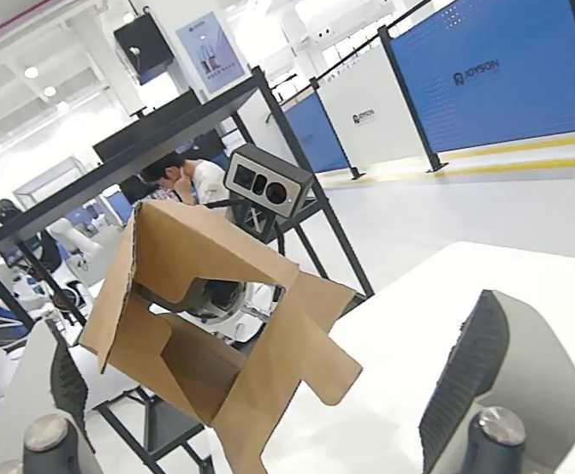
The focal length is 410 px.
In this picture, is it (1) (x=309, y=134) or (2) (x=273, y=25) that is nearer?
(1) (x=309, y=134)

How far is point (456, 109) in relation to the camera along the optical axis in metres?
2.227

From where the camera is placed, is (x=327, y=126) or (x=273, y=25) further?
(x=273, y=25)

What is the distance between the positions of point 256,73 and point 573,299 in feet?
2.556

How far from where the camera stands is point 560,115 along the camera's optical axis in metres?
1.784

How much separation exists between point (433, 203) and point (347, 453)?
1.820 meters

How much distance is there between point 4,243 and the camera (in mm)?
895

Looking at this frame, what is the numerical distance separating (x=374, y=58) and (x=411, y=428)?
2.526m

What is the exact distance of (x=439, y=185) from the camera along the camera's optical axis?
228.8 centimetres

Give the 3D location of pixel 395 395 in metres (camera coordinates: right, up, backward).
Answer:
(0.137, -0.201, -0.510)

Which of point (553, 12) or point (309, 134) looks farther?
point (309, 134)

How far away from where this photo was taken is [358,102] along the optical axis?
282.8cm

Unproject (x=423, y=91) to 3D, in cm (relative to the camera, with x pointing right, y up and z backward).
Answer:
(75.7, 80.4, -236.3)

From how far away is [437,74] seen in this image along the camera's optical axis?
224.0cm

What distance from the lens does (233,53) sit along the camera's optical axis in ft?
11.985

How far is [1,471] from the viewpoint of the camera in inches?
2.93

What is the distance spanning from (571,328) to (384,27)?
2417 millimetres

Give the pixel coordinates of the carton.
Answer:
(207, 313)
